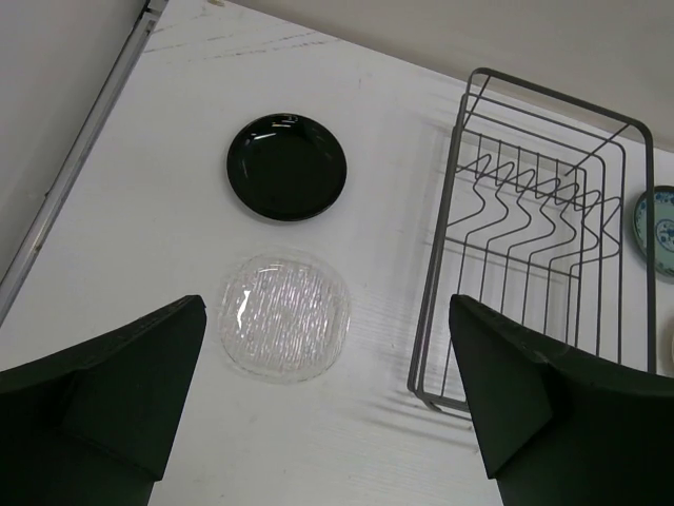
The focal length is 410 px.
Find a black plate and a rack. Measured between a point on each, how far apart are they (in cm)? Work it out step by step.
Black plate: pixel (286, 163), depth ≈ 52.5 cm
Rack: pixel (539, 189), depth ≈ 58.8 cm
Difference across the image ≈ 35.5 cm
Depth difference = 58.8 − 52.5 = 6.3 cm
Total distance = √(difference across the image² + depth difference²) = √(35.5² + 6.3²) = 36.1 cm
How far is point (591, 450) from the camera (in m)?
0.066
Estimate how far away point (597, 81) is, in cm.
58.2
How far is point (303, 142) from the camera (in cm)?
53.5
